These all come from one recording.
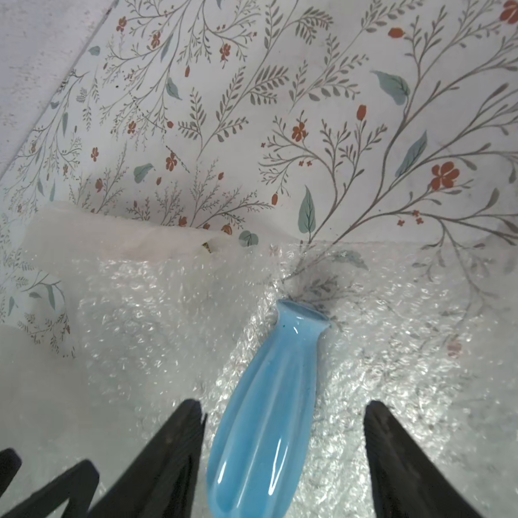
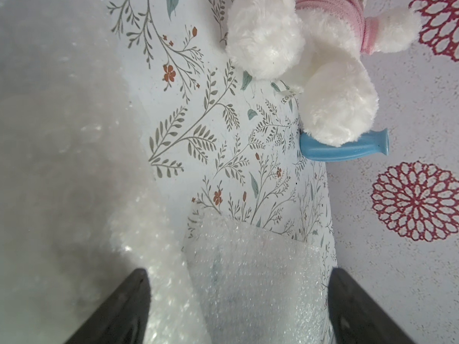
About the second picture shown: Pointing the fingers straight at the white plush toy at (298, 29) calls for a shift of 50 mm to the right and 65 mm up.
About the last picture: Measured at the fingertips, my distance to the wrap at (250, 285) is 190 mm.
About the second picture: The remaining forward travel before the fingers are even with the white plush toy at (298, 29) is 183 mm.
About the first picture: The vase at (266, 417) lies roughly 83 mm from the fingertips.
